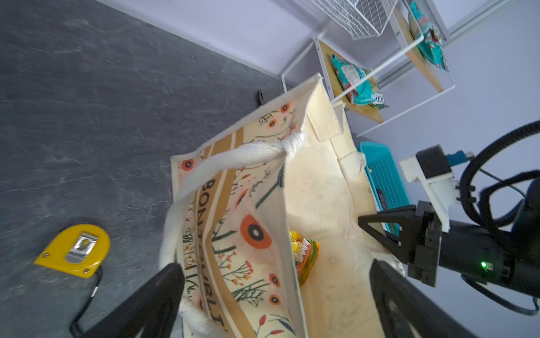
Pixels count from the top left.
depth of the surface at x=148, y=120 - 36 centimeters
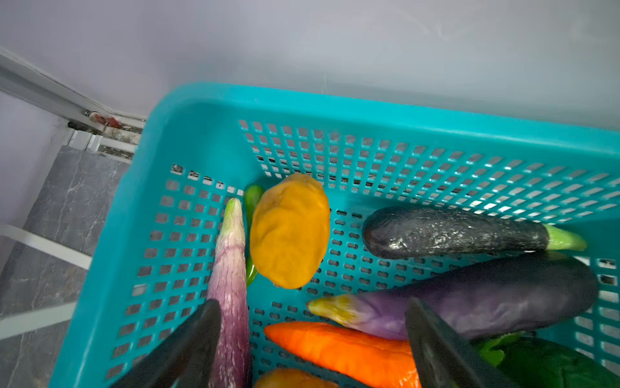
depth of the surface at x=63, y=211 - 25 centimeters
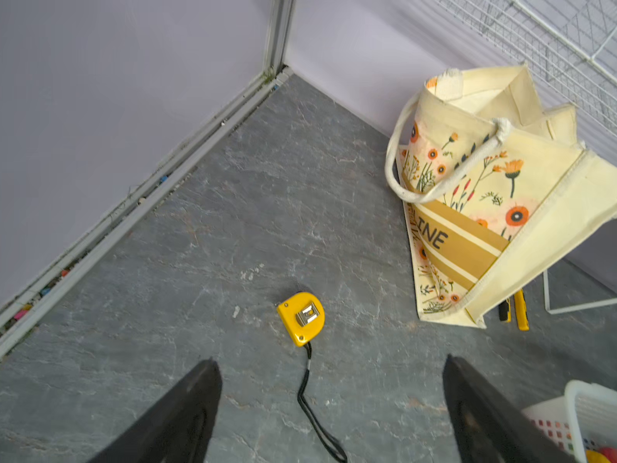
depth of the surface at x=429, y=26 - 45 centimeters
